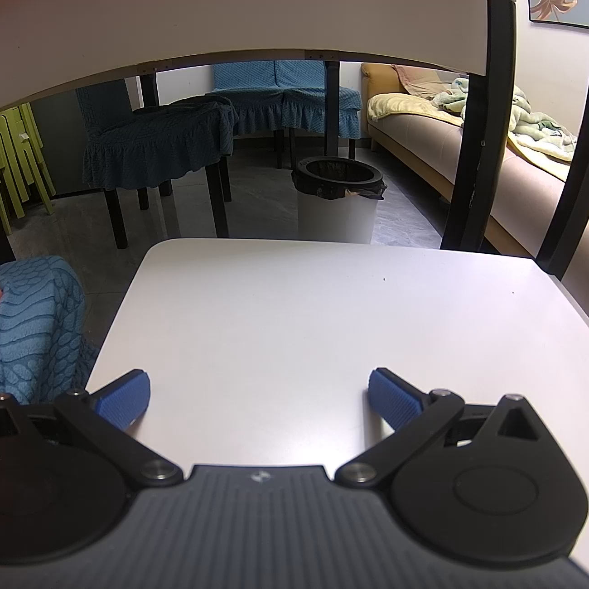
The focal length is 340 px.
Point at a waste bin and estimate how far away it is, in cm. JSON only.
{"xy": [337, 200], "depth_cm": 72.5}
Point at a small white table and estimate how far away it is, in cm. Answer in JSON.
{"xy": [335, 326], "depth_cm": 18.4}
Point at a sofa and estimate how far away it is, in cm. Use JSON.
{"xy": [528, 198], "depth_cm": 59.8}
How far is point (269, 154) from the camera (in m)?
1.762
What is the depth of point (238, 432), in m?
0.135
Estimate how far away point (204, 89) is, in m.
1.667
